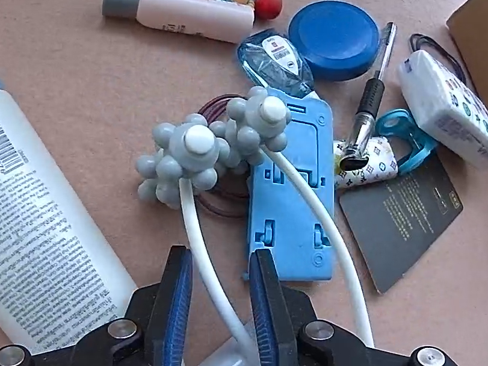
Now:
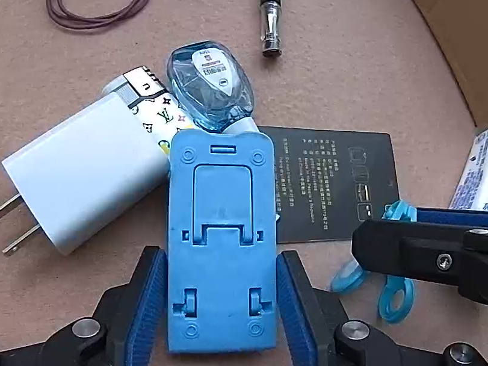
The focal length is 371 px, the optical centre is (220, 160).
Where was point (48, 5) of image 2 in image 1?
hidden
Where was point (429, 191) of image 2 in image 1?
[483, 358]
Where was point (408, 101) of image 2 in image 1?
[484, 274]
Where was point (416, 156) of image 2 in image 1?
[480, 328]
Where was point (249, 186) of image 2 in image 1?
out of view
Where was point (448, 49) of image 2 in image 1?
out of view
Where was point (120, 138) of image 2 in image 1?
out of view
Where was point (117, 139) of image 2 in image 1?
out of view
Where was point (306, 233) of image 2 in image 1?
out of view
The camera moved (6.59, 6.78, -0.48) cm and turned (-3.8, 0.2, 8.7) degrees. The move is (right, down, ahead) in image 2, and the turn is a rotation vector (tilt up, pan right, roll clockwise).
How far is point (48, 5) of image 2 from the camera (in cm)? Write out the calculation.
Match in image 1: hidden, so can't triangulate
Depth ≈ 15.1 cm
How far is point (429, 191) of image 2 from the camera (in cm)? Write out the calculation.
Match in image 1: (483, 358)
Lens distortion: too large to triangulate
Depth ≈ 17.1 cm
